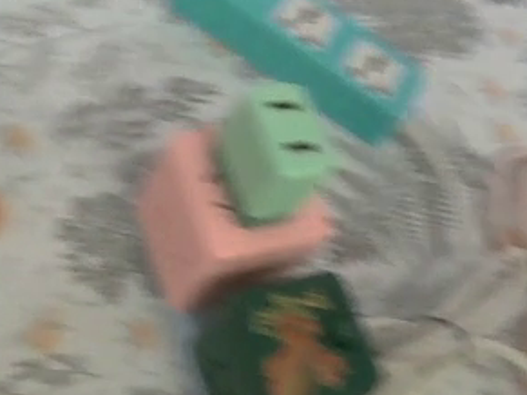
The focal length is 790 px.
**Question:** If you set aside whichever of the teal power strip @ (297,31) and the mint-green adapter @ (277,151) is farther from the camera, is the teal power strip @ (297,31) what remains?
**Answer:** no

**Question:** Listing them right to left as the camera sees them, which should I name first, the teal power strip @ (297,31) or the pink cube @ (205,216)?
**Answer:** the teal power strip

